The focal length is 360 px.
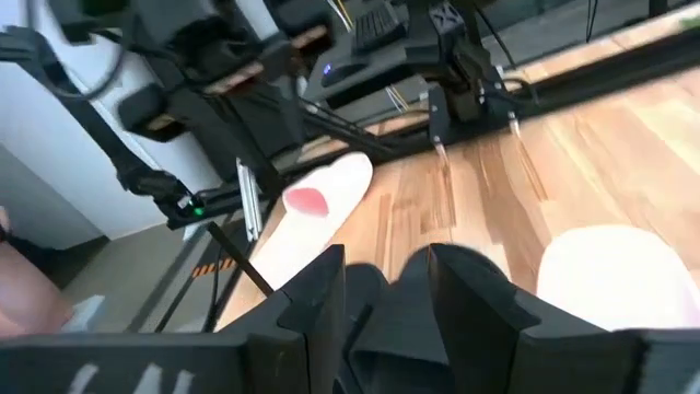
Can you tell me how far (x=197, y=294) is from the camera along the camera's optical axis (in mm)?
527

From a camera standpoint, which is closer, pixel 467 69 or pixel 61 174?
pixel 467 69

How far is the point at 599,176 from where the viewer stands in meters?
0.372

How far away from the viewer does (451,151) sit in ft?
1.740

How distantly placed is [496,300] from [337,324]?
0.127 feet

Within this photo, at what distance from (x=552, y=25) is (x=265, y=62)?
3412 millimetres

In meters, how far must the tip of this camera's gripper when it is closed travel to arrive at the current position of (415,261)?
0.184

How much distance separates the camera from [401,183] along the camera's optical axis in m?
0.523

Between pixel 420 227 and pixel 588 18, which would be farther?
pixel 588 18

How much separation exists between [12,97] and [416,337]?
3.776 metres

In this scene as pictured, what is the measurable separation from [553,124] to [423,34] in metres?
0.212

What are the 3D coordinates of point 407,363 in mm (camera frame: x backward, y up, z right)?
(-198, -93, 29)

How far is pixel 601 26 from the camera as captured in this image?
2.547m

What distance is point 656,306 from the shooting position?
191mm

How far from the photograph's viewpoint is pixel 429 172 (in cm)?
51.3

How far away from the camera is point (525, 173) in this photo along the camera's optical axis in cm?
42.4

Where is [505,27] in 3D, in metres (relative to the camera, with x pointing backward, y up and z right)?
(-3.312, 1.605, 1.406)

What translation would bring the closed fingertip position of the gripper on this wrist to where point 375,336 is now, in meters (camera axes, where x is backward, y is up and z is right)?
(-0.101, -0.063, 0.001)

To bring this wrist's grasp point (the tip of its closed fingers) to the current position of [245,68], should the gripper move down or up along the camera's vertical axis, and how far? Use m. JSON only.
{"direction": "up", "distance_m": 0.116}

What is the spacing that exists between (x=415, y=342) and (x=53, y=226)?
4607mm

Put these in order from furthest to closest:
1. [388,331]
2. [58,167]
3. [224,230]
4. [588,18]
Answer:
[58,167]
[588,18]
[224,230]
[388,331]

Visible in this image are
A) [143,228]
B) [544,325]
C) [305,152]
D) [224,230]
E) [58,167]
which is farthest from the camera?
[143,228]

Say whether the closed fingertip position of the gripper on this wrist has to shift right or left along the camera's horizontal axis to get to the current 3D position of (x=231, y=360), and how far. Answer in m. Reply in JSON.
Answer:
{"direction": "left", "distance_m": 0.023}

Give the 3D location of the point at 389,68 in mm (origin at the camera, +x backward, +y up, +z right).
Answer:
(-803, 295, 76)

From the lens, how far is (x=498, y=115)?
1.669ft

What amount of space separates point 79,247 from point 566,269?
4.837 m

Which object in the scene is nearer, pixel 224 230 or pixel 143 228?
pixel 224 230
